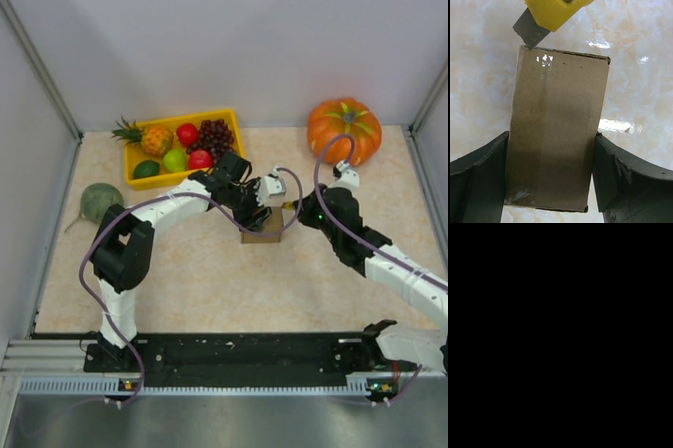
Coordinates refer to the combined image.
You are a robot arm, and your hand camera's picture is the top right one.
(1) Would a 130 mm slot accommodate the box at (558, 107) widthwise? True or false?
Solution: true
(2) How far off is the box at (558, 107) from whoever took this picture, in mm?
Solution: about 117 mm
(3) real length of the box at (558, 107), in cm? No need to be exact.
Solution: about 11 cm
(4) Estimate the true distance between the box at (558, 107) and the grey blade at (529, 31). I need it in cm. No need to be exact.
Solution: about 5 cm
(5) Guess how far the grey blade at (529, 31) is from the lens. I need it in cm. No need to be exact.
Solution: about 10 cm
